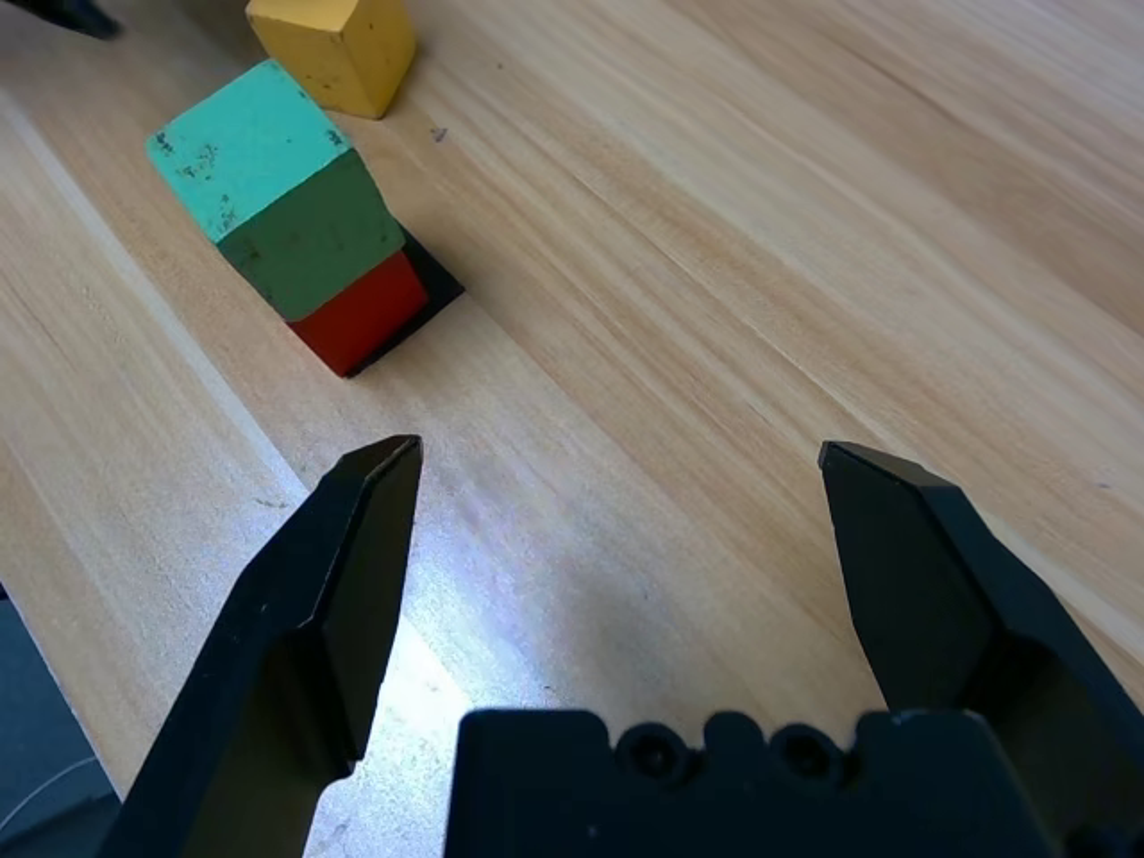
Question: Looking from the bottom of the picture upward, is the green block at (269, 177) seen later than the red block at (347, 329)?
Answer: Yes.

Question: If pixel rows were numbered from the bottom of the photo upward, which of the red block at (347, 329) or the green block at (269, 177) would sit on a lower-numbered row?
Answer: The red block.

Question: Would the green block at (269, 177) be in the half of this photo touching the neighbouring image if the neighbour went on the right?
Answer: No.

